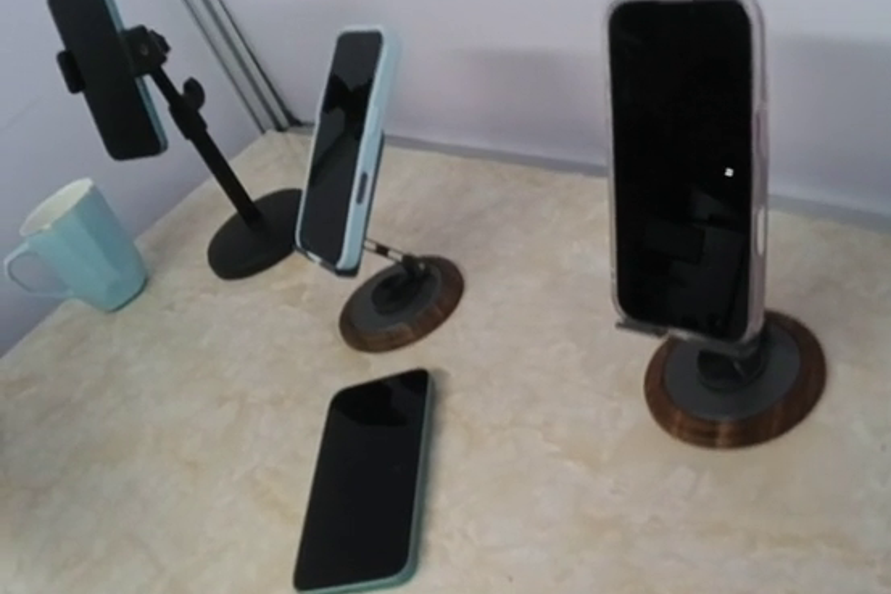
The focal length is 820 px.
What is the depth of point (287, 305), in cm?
63.3
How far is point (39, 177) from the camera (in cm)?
80.9
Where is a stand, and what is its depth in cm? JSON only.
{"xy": [714, 401], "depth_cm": 40.3}
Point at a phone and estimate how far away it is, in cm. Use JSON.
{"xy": [360, 538], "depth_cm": 42.3}
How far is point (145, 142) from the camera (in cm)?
60.2
